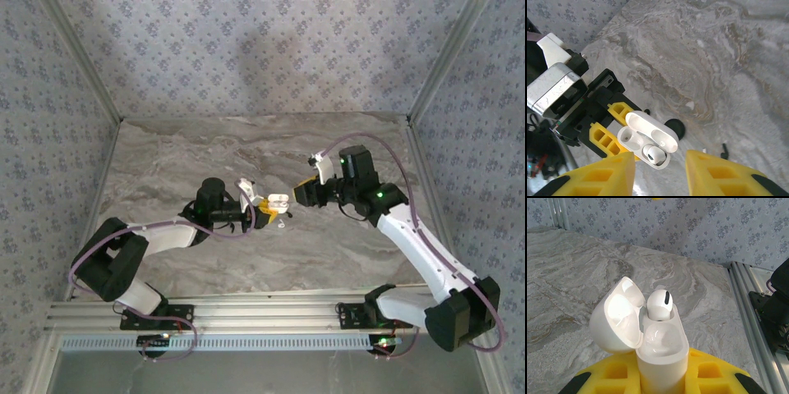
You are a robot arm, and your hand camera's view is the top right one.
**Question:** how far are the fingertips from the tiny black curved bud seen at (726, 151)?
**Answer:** Around 24.0 cm

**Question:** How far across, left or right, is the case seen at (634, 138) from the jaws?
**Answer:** 2.7 cm to the left

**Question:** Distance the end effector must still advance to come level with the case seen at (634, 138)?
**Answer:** Around 6.5 cm

